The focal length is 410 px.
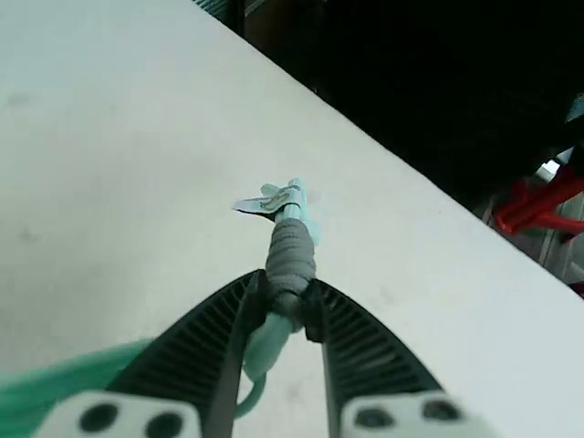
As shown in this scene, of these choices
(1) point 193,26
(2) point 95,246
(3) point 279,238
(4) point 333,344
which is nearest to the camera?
(4) point 333,344

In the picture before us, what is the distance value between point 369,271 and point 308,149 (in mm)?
136

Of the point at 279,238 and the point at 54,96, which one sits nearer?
the point at 279,238

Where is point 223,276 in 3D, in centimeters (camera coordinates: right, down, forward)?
(-6.4, 4.6, 33.7)

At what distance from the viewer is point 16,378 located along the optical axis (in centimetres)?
26.8

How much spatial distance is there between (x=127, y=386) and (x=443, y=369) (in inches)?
13.02

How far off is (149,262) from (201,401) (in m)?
0.263

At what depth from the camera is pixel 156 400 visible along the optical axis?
78 mm

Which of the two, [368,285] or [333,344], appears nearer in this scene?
[333,344]

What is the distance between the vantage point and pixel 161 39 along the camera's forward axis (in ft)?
1.375

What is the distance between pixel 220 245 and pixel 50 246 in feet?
0.411

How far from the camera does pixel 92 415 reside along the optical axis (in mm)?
73

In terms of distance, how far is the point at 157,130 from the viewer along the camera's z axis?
14.81 inches

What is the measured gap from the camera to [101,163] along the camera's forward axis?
1.142 feet

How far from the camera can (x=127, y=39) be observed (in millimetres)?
407

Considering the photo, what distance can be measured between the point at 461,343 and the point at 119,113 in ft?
1.218

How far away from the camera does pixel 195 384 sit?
0.086 m

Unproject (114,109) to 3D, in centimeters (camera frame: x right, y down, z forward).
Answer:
(-16.8, -10.0, 37.3)

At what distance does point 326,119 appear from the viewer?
43.7 cm

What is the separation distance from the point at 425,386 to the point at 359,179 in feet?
1.117

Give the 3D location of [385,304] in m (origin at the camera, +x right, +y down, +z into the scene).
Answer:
(0.076, 0.076, 0.367)

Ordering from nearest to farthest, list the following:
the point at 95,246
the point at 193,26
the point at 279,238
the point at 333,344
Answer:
the point at 333,344 → the point at 279,238 → the point at 95,246 → the point at 193,26

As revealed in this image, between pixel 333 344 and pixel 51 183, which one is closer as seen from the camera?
pixel 333 344
